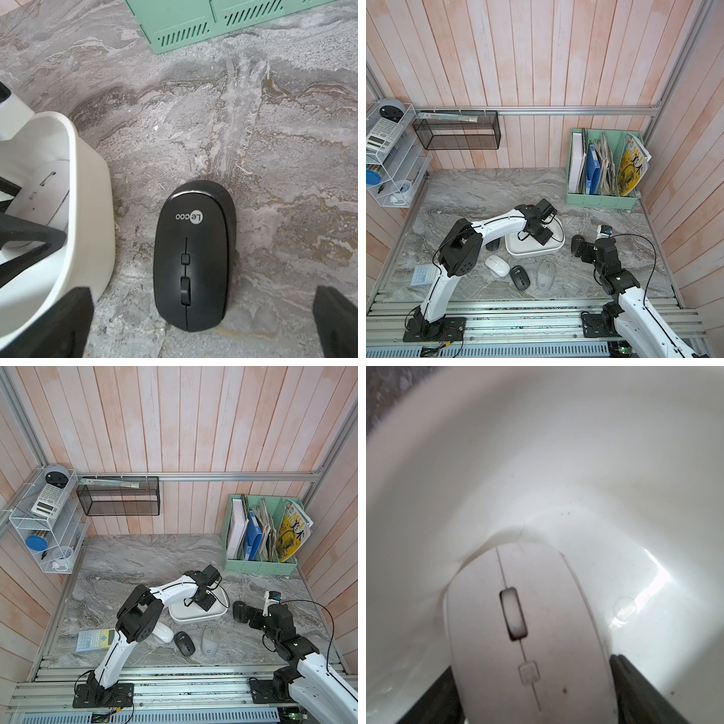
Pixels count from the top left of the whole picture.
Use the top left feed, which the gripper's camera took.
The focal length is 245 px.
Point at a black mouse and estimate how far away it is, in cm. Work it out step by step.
Location: (194, 254)
Edges: (153, 253), (234, 258)
Apparent size = sqrt((234 - 153)**2 + (258 - 253)**2) = 81 px
Actual size ~ 5.9 cm
Distance from the camera = focal length * actual size / apparent size = 245 * 5.9 / 81 = 17.8 cm
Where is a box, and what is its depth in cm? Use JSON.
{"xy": [92, 209], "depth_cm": 18.7}
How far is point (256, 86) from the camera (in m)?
0.241
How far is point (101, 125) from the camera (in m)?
0.287
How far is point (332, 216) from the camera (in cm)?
17.7
